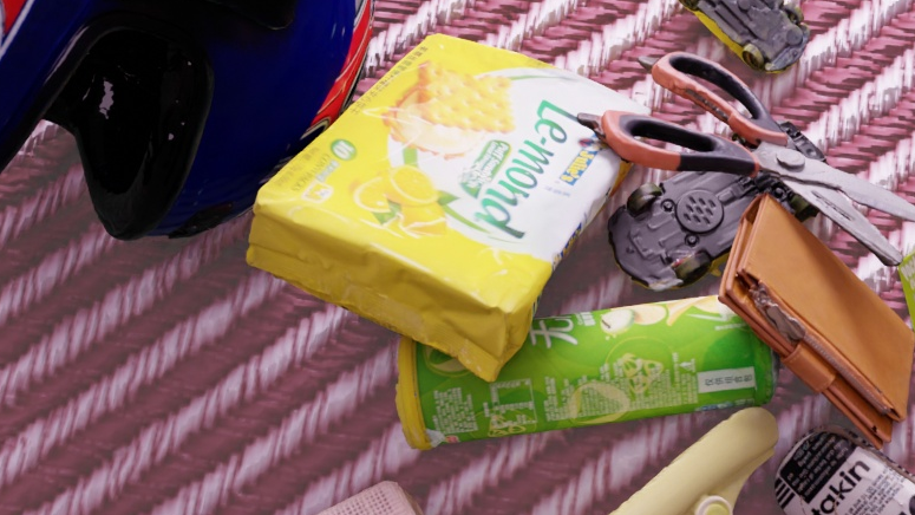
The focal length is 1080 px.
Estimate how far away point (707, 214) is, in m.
0.657
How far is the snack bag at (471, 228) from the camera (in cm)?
63.7
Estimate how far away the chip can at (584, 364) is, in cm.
64.0
